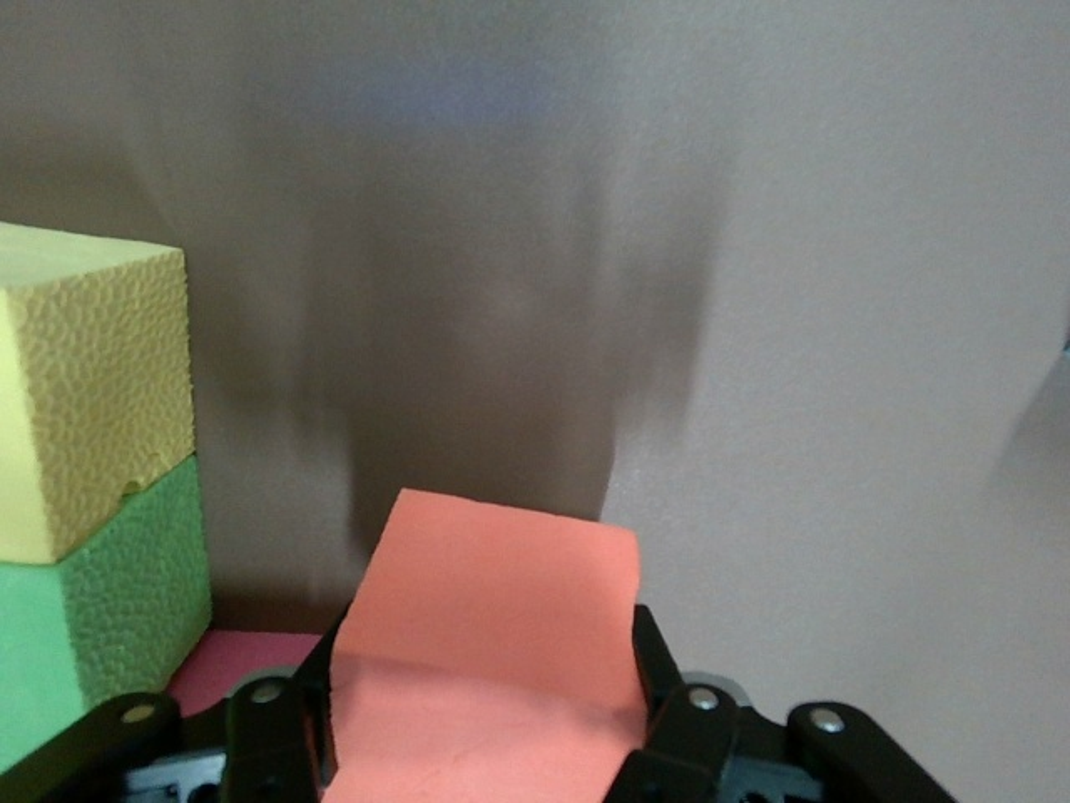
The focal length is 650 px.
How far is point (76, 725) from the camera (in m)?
0.102
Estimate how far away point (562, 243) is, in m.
0.166
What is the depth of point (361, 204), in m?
0.163
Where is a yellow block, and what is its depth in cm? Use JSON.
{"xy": [94, 325], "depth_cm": 13.6}
